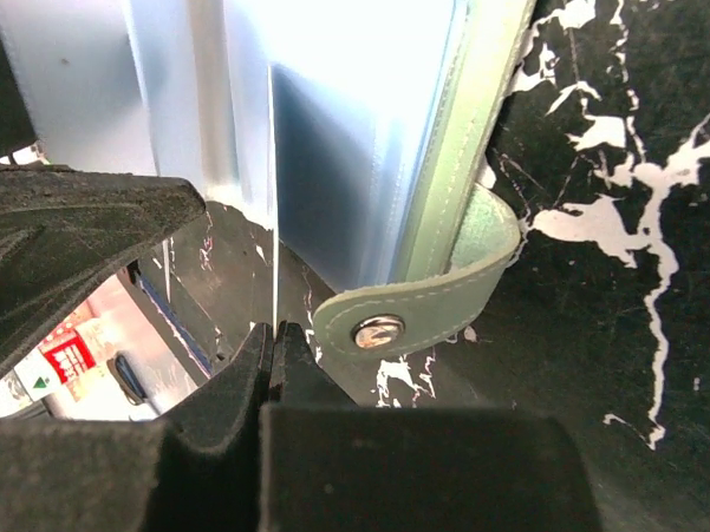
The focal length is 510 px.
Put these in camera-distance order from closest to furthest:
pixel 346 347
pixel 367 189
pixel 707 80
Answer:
pixel 707 80 → pixel 346 347 → pixel 367 189

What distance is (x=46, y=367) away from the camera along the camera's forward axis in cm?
63.6

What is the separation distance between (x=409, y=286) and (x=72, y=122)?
0.339ft

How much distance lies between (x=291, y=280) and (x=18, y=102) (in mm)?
104

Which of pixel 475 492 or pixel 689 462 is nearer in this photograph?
pixel 475 492

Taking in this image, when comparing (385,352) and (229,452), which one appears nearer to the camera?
(229,452)

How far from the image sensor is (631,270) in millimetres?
94

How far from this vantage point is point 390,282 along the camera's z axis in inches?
5.38

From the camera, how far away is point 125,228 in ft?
0.354

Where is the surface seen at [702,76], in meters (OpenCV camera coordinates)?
(0.047, -0.026, 0.074)

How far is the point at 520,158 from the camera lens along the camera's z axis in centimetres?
10.0

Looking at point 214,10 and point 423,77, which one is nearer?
point 423,77

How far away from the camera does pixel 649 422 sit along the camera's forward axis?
0.105 meters

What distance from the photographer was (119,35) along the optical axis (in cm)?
12.2

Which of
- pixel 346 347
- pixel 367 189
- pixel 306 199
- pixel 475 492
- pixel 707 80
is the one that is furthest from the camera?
pixel 306 199

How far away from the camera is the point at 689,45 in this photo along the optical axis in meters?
0.074

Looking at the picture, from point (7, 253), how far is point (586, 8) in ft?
0.362

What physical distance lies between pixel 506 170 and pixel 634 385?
0.158ft

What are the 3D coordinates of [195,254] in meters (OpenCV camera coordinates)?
(-0.083, -0.006, 0.261)

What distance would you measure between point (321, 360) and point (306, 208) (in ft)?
0.239

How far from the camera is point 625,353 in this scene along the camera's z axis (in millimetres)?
102

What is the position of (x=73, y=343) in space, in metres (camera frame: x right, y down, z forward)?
(-0.385, 0.107, 0.662)
